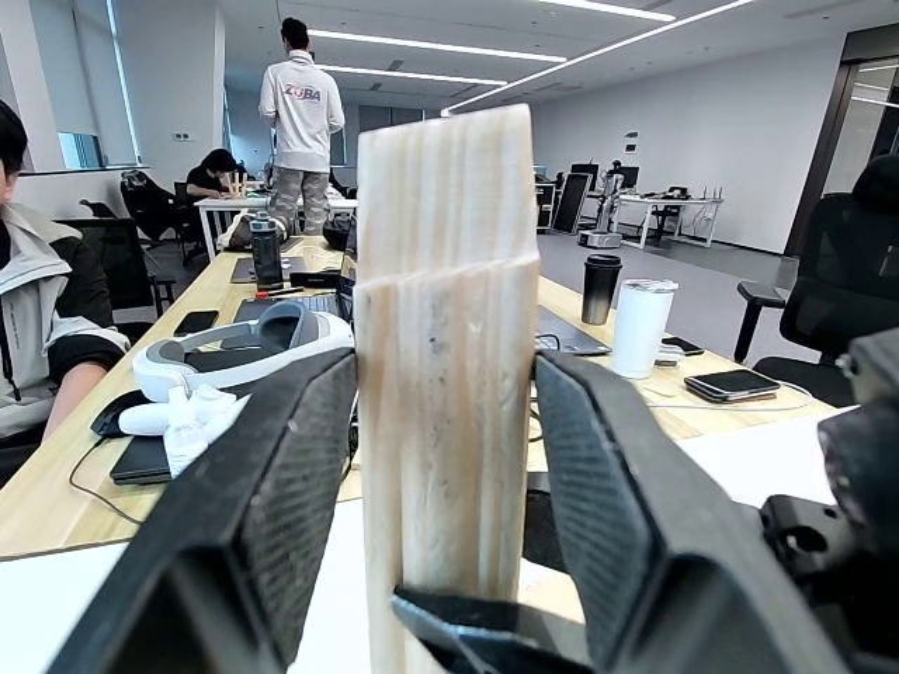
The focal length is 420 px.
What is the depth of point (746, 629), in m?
0.044
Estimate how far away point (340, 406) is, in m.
0.085
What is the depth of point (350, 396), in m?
0.091
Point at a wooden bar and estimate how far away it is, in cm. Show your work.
Pixel: (447, 207)
Endpoints: (447, 120), (447, 590)
Size in pixels = 590 - 120 = 470 px
Actual size: about 11.0 cm
Depth = focal length * actual size / size in pixels = 420 * 11.0 / 470 = 9.8 cm
